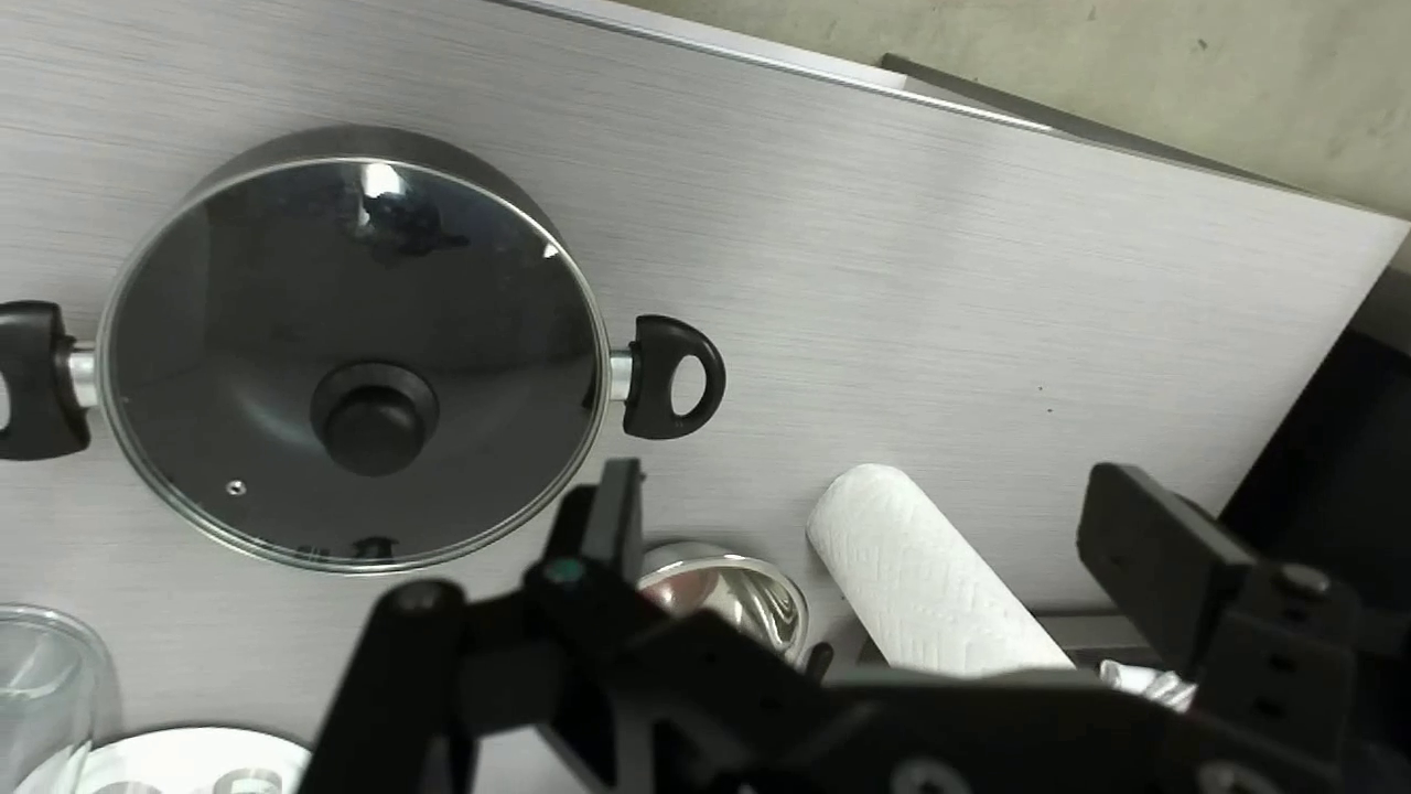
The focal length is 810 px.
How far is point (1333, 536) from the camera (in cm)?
82.5
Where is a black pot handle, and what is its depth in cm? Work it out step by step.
Position in the image: (668, 340)
Edges: (671, 438), (681, 322)
Apparent size = √((681 - 671)² + (438 - 322)²) = 116 px
Actual size ≈ 7.2 cm
Depth = focal length × actual size / apparent size = 810 × 7.2 / 116 = 50.3 cm
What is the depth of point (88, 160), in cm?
42.9
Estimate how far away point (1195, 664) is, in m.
0.127
